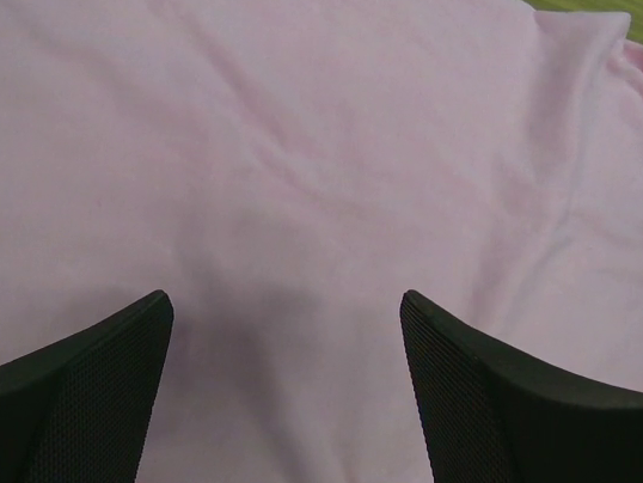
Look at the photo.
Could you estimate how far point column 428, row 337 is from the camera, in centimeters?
12.2
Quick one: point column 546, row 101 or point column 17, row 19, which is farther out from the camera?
point column 546, row 101
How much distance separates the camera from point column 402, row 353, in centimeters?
20.0
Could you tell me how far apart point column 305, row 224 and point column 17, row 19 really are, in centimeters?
12.9
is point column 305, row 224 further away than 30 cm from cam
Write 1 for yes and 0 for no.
0
